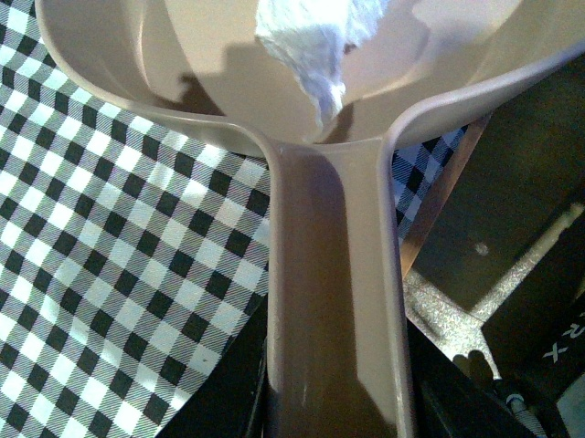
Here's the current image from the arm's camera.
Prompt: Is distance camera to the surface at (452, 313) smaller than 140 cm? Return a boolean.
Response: True

